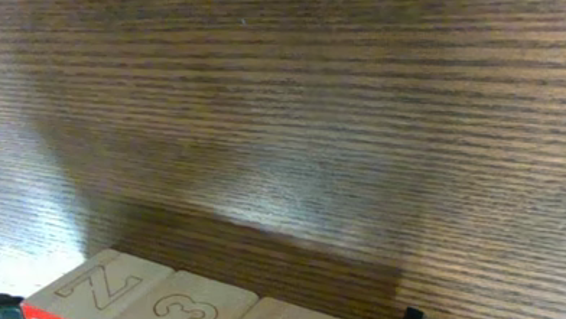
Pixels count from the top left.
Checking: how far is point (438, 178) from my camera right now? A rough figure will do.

Roughly 9 cm

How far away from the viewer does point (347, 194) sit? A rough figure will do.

Roughly 11 cm

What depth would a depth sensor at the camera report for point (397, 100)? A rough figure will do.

Roughly 9 cm

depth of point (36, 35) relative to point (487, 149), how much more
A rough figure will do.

Roughly 5 cm

